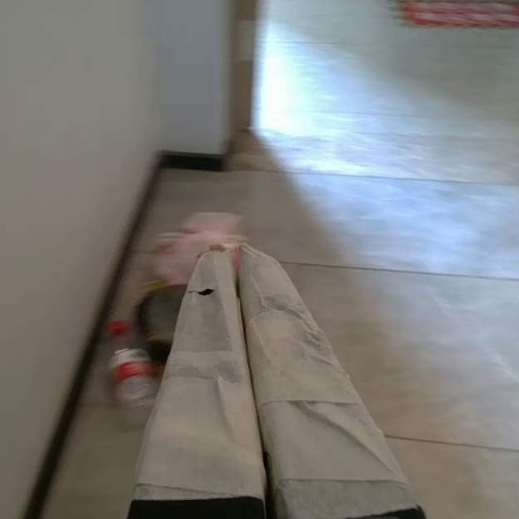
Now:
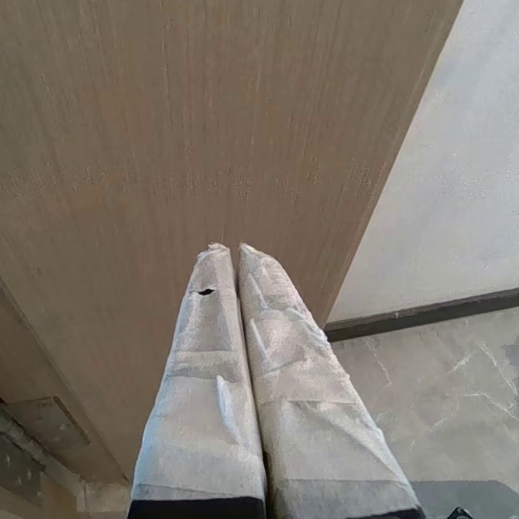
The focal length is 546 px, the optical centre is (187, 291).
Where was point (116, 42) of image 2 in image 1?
out of view
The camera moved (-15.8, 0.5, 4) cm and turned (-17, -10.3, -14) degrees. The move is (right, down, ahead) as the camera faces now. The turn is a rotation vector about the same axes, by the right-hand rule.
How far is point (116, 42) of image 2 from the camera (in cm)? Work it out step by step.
Match in image 1: out of view, so can't triangulate
Depth ≈ 16.5 cm
